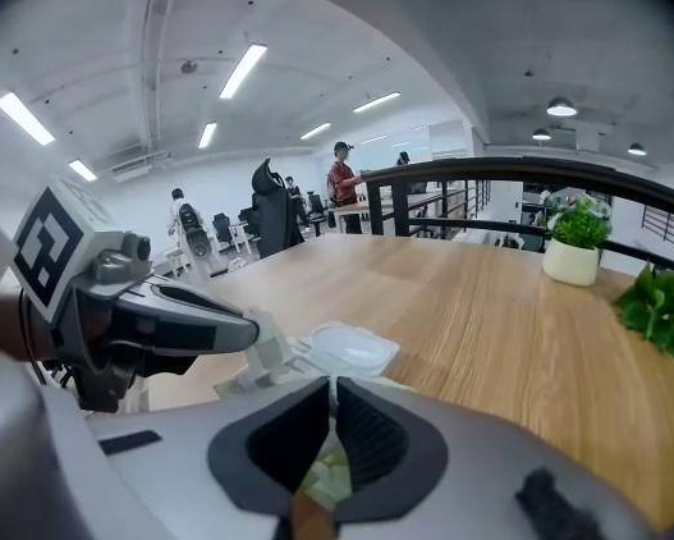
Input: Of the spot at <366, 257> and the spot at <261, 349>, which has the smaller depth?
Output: The spot at <261, 349> is the nearer one.
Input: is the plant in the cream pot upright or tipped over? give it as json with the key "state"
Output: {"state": "upright"}
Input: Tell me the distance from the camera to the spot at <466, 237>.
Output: It's about 241 centimeters away.
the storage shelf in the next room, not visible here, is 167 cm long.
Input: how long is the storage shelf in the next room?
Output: it's 167 cm long
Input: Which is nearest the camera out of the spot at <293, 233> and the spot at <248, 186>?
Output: Going with the spot at <293, 233>.
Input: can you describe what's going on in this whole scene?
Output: a gripper is working over a wooden table, with a second gripper carrying a black and white marker off to the left. there are potted plants on the right side by a black railing. behind that is a bright white room with ceiling lights, desks, chairs and a few people.
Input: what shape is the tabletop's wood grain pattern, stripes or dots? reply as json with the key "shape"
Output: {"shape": "stripes"}
